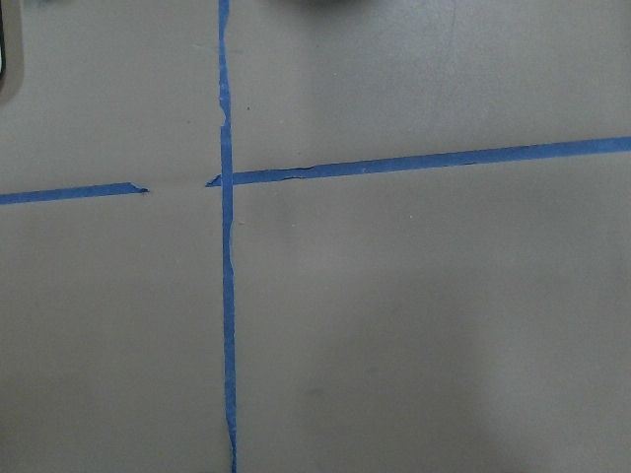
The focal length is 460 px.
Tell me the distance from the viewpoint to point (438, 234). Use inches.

13.2 inches, roughly.

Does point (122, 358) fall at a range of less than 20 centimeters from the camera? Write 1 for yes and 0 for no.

0

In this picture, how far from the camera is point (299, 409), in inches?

I'd say 13.9 inches.

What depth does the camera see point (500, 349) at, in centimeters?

32.2 centimeters or so.

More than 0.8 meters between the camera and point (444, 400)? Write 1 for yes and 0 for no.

0

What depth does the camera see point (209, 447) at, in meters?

Somewhere near 0.370 meters.

